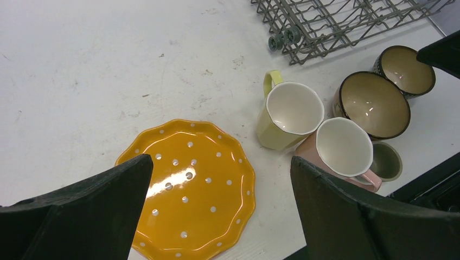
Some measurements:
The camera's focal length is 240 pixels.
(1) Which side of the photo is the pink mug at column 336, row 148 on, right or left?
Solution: right
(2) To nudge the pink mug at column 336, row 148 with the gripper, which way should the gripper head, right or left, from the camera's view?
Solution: right
